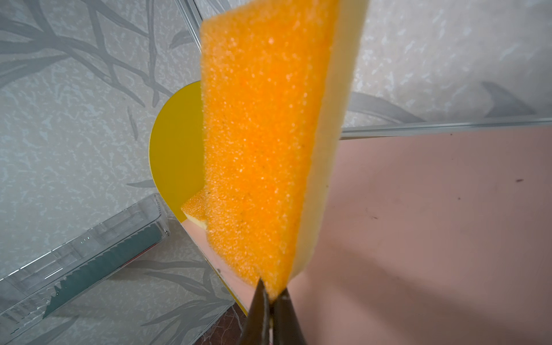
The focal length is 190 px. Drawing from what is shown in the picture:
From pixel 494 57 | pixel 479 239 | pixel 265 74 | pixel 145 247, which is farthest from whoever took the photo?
pixel 145 247

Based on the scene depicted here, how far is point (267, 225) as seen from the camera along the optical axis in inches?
3.12

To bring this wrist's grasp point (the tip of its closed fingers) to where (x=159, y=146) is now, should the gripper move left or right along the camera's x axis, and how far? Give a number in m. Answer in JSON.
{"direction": "left", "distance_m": 0.130}

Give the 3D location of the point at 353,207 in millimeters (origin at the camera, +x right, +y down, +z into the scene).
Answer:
(61, 23, 141)

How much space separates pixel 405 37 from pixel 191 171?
290 millimetres

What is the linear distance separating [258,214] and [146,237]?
1.594ft

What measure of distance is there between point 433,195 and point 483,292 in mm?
58

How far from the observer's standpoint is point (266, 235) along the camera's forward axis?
0.080 m

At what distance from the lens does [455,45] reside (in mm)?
187

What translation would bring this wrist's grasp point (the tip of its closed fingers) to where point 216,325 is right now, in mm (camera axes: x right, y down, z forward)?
(-154, 371, 480)

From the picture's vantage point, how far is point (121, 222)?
1.604 ft

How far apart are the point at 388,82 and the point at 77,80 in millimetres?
596

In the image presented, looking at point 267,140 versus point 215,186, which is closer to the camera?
point 267,140

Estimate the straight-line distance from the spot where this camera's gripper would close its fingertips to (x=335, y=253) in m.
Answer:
0.047

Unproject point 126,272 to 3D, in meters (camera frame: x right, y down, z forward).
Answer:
(-0.377, 0.246, 0.513)

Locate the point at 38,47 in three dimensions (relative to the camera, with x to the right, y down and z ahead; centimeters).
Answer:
(-45.7, -23.7, 38.5)

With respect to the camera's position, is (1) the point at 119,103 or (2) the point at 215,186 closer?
(2) the point at 215,186

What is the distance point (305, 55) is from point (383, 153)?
0.158m

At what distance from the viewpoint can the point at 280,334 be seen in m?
0.062

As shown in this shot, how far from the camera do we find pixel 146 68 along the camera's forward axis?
18.84 inches

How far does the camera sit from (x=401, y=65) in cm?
22.7

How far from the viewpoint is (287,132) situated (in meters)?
0.065

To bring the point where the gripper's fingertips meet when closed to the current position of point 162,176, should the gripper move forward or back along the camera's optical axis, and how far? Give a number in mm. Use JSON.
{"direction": "forward", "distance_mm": 143}

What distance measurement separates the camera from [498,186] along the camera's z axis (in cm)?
10.6

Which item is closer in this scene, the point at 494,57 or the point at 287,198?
the point at 287,198

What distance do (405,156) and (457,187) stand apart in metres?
0.050

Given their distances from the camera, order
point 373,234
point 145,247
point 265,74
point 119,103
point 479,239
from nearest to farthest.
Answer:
point 265,74, point 479,239, point 373,234, point 145,247, point 119,103
